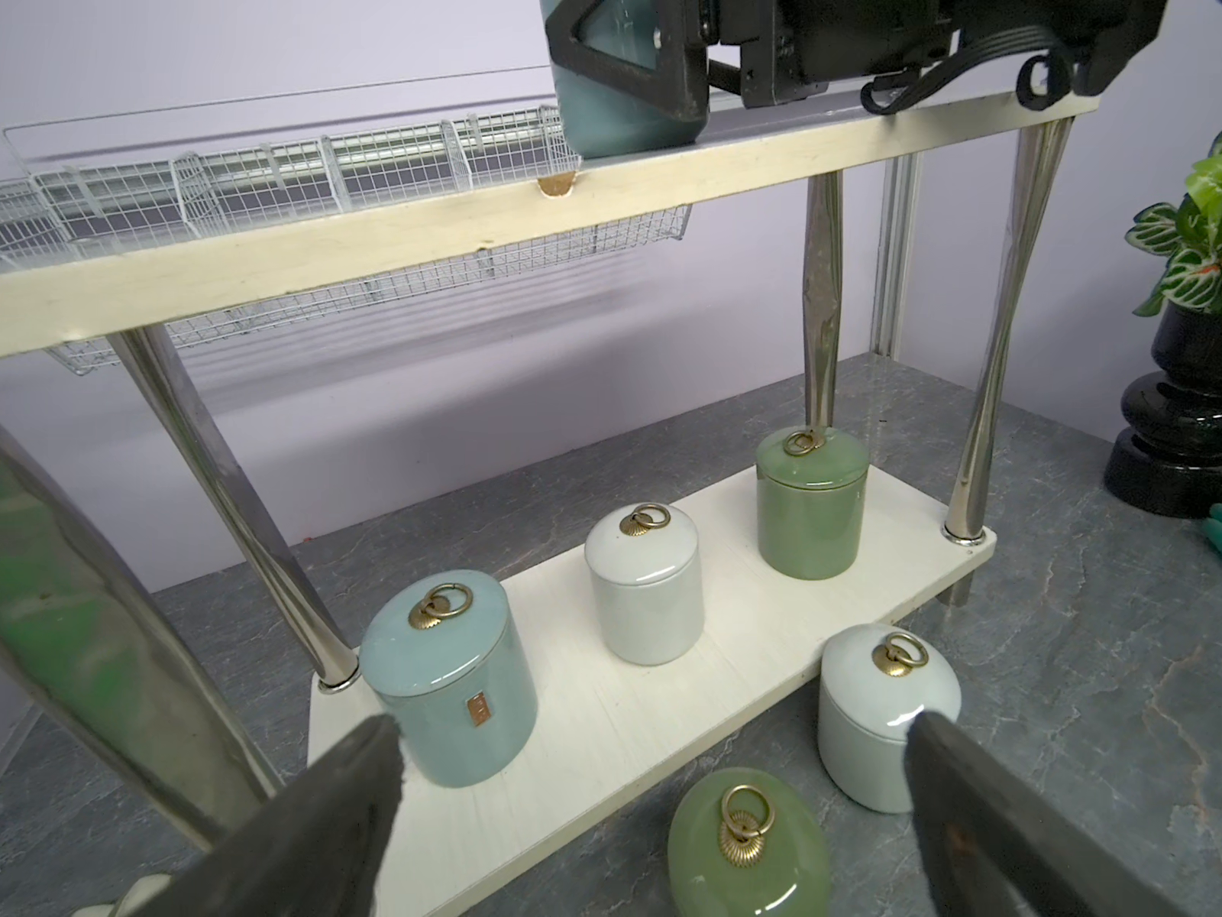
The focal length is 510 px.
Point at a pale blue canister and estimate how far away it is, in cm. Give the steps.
Position in the image: (444, 663)
Edge pixels: (407, 587), (507, 763)
Apparent span = √((507 - 407)² + (763 - 587)²) = 202 px
Actual span ≈ 11.2 cm
Depth = focal length × actual span / apparent span = 510 × 11.2 / 202 = 28.3 cm
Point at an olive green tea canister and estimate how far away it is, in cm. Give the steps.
Position in the image: (749, 848)
Edge pixels: (668, 842), (825, 842)
Apparent span = 825 - 668 = 157 px
Actual span ≈ 7.4 cm
Depth = focal length × actual span / apparent span = 510 × 7.4 / 157 = 24.0 cm
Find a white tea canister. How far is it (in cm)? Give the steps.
Position in the image: (887, 676)
Edge pixels: (839, 787), (913, 635)
Apparent span = √((913 - 839)² + (787 - 635)²) = 169 px
Actual span ≈ 10.0 cm
Depth = focal length × actual span / apparent span = 510 × 10.0 / 169 = 30.2 cm
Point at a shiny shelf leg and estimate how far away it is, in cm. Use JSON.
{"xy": [219, 466], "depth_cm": 28.4}
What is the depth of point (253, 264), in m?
0.128
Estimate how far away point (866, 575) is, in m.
0.391
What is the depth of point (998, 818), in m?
0.070
